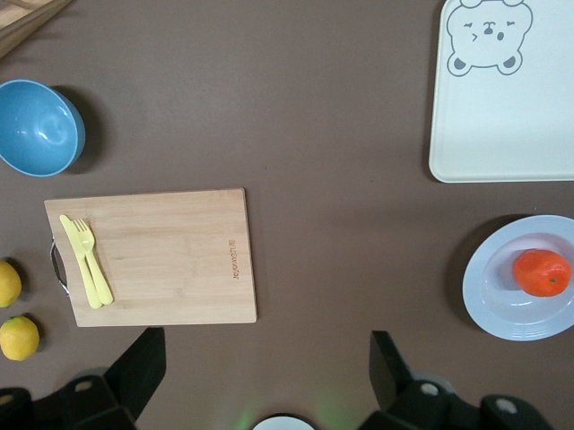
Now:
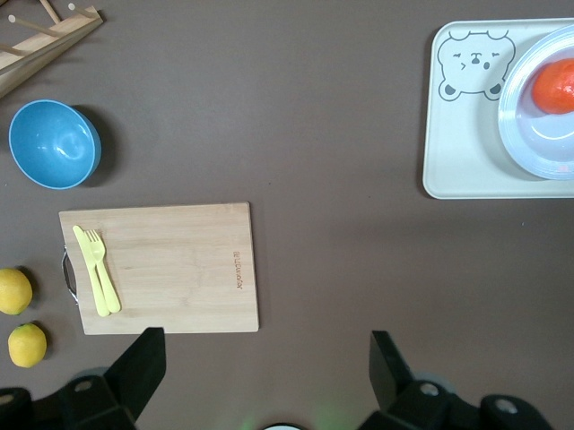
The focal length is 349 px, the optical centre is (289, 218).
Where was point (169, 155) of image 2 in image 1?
[158, 139]
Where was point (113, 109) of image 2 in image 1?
[97, 90]
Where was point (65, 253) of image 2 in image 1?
[53, 244]
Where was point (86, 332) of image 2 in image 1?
[79, 325]
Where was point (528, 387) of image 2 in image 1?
[536, 377]
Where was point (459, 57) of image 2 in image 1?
[470, 27]
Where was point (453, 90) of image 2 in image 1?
[463, 64]
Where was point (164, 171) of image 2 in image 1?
[153, 156]
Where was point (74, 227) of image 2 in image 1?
[61, 217]
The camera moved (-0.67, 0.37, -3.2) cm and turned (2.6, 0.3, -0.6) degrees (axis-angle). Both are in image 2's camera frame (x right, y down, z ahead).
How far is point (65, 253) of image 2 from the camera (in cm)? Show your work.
Match in image 1: (53, 244)
Lens distortion: small
With the camera's turn undone = (53, 244) rotated by (-2.6, -0.3, 0.6) degrees = (49, 258)
Shift in x = 49 - 65 = -16 px
Pixels from centre = 49 - 289 = -240 px
Depth = (focal length * move right - pixels from centre * move ahead) / shift = (349 * (-0.67) - (-240) * (-3.2)) / (-16) = (-233.83 - 768) / (-16) = -1001.83 / (-16) = 62.6 cm
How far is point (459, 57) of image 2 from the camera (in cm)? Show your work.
Match in image 1: (470, 27)
Lens distortion: small
With the camera's turn undone = (470, 27) rotated by (-2.6, -0.3, 0.6) degrees = (465, 49)
Shift in y = 49 - 57 = -8 px, too small to triangulate
Depth ~ 52.8 cm
